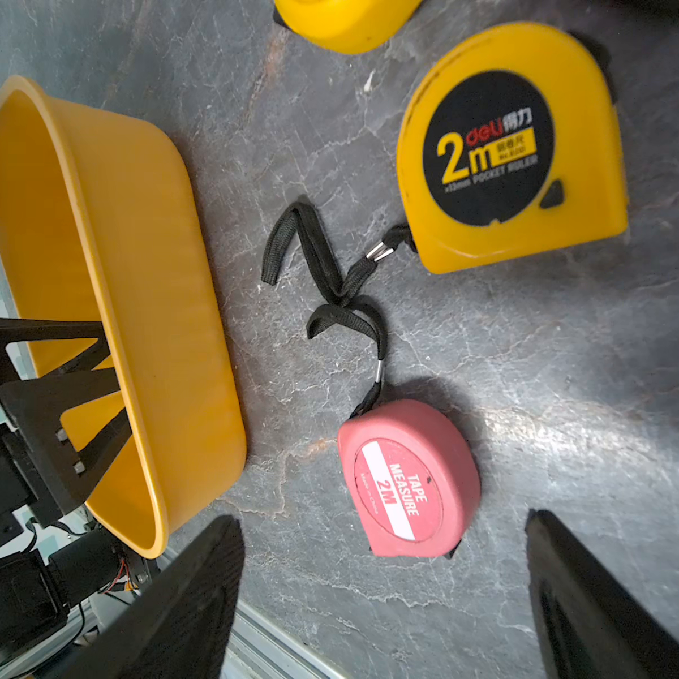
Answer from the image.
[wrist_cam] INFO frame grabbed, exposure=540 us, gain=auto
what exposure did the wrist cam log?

540 us

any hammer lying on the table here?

No, no hammer

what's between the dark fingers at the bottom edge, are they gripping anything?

The fingers are open and not holding anything.

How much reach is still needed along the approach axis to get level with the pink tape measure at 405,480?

1.9 inches

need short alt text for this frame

Pink and yellow tape measures on a grey marbled surface next to a yellow-orange bin.

